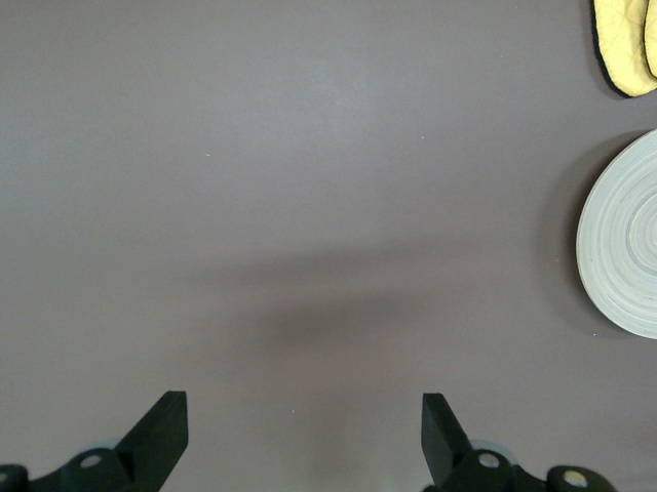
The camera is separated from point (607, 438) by 0.612 m.
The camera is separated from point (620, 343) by 0.582 m.
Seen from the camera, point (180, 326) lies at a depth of 0.560 m.
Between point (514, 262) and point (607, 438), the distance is 0.329 m.
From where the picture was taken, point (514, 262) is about 0.554 m away.
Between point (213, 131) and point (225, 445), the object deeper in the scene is point (225, 445).
